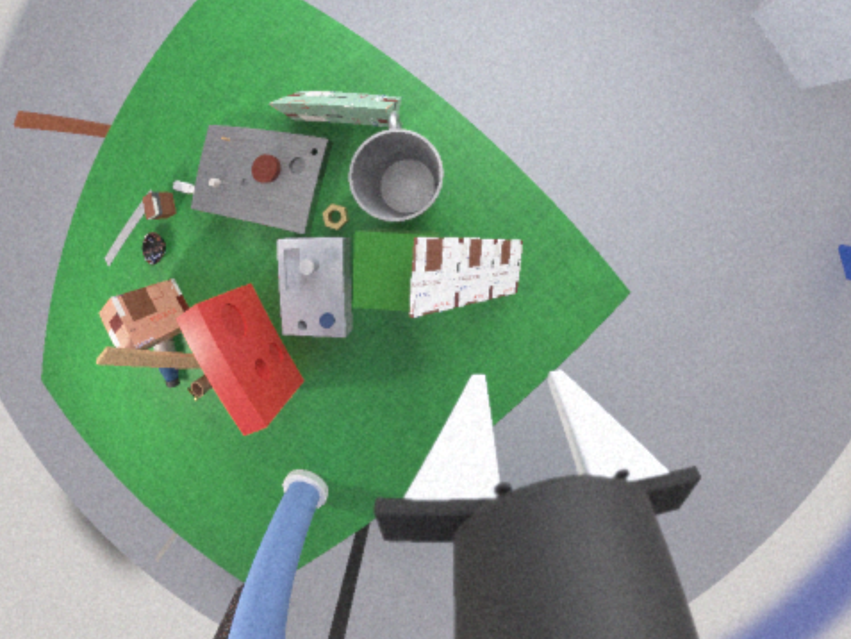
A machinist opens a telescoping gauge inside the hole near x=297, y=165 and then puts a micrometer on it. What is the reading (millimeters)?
26
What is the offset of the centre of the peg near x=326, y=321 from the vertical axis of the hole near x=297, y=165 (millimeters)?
224
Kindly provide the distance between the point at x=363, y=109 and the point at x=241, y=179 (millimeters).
218
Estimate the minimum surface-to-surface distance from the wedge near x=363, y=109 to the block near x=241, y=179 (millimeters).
25
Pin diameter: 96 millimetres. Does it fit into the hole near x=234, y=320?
No.
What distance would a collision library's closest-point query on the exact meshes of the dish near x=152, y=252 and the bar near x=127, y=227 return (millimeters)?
51
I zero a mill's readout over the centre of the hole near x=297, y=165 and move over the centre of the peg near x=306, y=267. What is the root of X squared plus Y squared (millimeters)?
144
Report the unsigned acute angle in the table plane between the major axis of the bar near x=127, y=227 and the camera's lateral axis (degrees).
35
